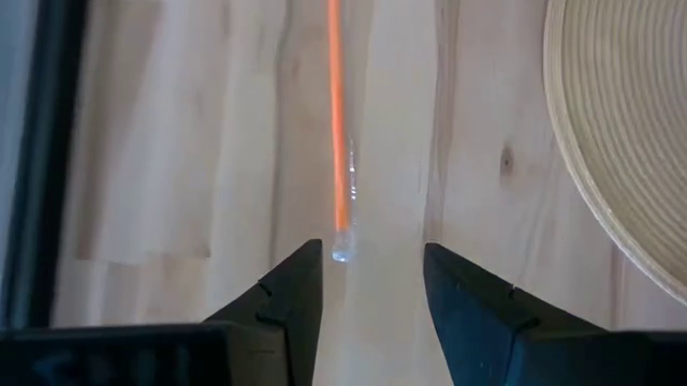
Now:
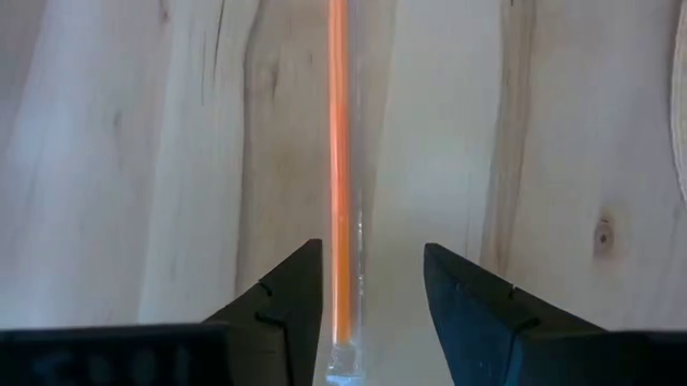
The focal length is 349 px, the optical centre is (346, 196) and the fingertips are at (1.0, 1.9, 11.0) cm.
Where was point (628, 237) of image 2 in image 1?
[522, 162]
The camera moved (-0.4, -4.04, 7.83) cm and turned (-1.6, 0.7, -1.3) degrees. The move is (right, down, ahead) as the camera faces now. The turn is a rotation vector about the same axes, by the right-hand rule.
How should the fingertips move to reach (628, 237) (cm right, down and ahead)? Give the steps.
Match in image 1: (522, 162)
Lens distortion: small
With the camera's turn undone = (522, 162) rotated by (1.6, -0.7, 1.3) degrees = (518, 156)
Shift in x = 518 - 628 = -110 px
Pixels from centre = 518 - 346 = 172 px
Depth = (focal length * move right - pixels from centre * move ahead) / shift = (349 * (-0.4) - 172 * 7.83) / (-110) = (-139.6 - 1346.76) / (-110) = -1486.36 / (-110) = 13.5 cm
Right of the camera ≈ 11.1 cm
Down from the camera ≈ 1.6 cm
From the fingertips = (right, down, depth) - fingertips = (11.1, 1.6, 13.5) - (1.0, 1.9, 11.0) = (10.1, -0.3, 2.5) cm
Is that point where the fingertips would close? no
